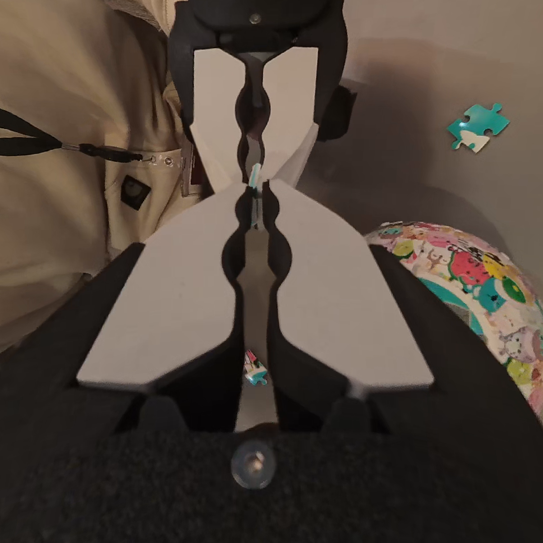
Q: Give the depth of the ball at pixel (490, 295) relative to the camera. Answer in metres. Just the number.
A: 0.174
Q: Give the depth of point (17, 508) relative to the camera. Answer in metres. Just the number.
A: 0.049
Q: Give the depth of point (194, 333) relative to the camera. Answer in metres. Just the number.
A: 0.074
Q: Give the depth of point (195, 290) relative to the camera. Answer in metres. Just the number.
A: 0.082
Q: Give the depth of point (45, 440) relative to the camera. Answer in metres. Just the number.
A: 0.059
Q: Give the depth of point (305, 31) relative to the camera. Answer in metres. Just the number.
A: 0.165
